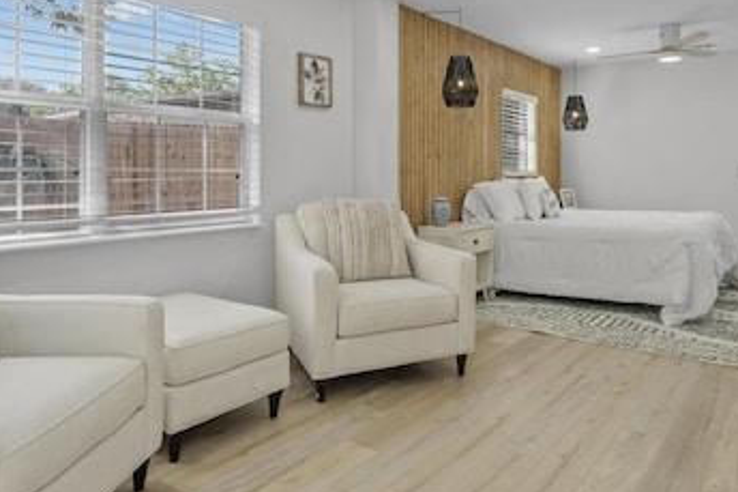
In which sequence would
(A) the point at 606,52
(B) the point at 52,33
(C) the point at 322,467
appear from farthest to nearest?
(A) the point at 606,52
(B) the point at 52,33
(C) the point at 322,467

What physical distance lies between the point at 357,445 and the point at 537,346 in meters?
1.57

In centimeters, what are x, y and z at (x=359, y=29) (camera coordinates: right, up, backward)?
(-6, 160, -409)

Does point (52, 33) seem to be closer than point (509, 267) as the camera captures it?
Yes

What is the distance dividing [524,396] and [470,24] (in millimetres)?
3394

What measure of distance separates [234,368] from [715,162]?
573cm

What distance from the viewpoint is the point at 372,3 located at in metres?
4.00

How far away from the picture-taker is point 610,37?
518 centimetres

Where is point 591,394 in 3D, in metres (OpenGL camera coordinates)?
(1.10, -0.71, -2.82)

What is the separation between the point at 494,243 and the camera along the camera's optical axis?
489 cm

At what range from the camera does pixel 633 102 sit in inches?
252

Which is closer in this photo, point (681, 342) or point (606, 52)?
point (681, 342)

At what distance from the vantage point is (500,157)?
5.83 m

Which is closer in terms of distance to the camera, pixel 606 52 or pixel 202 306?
pixel 202 306

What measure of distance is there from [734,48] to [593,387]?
4635 mm

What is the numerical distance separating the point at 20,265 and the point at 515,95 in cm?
488

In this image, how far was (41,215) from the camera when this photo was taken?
280cm

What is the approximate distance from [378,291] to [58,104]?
1.73m

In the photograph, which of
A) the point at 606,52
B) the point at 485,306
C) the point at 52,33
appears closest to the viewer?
the point at 52,33

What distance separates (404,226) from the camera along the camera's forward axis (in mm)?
3576

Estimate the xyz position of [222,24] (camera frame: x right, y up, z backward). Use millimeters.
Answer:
(-838, 1301, -3352)

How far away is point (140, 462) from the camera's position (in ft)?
6.88

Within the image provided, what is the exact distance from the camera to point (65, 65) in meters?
2.79
